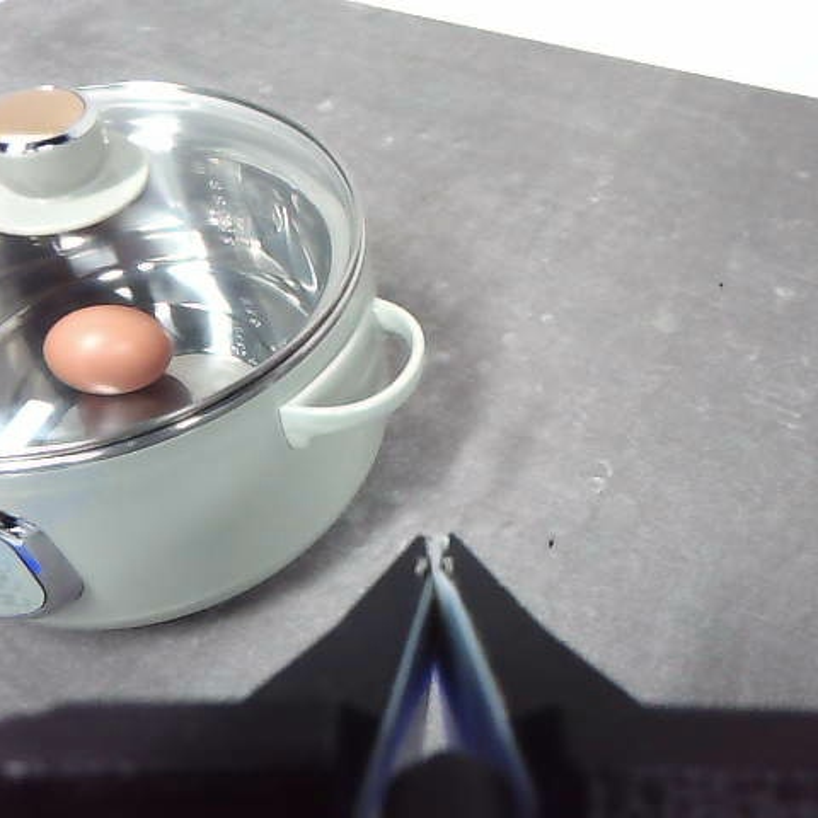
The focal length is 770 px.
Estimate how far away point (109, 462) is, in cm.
25.9
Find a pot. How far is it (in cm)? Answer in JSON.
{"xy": [184, 493], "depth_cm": 28.3}
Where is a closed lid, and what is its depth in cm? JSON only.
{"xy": [184, 205], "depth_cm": 41.1}
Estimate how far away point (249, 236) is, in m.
0.411
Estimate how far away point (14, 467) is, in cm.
25.0
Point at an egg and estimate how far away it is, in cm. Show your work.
Location: (109, 348)
Opposite edges: (108, 305), (108, 396)
Apparent size = 396 − 305 = 91 px
Physical size ≈ 4.3 cm
Distance = focal length × physical size ÷ apparent size = 770 × 4.3 ÷ 91 = 36.4 cm
